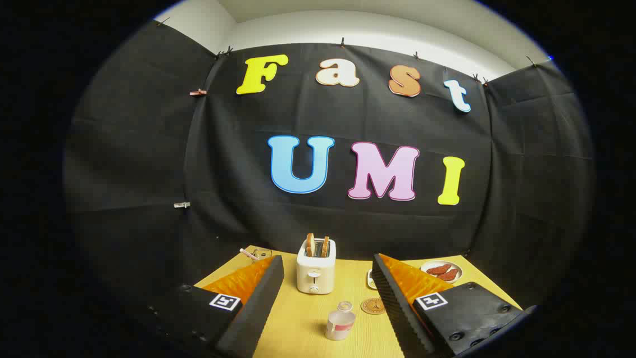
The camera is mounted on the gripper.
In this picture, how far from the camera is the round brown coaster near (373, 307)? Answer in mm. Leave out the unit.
404
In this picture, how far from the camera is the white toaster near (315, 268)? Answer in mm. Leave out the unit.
475
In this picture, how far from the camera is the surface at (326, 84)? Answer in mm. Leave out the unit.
854
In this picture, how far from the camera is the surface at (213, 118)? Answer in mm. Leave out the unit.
854
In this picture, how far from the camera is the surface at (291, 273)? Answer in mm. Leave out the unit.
642
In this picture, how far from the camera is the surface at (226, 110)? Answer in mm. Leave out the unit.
867
